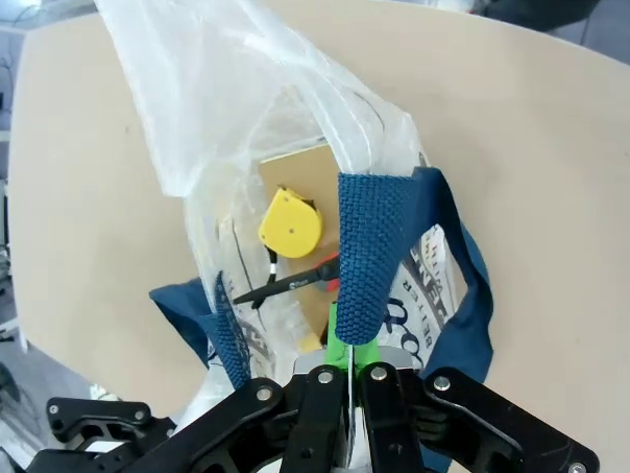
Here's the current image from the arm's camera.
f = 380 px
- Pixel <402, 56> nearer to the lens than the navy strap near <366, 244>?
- Nope.
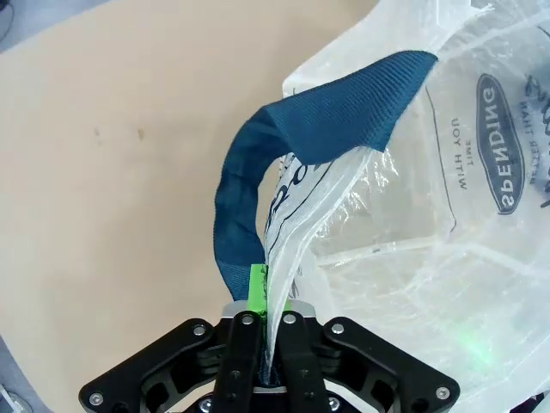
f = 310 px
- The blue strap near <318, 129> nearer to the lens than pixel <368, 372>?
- Nope.
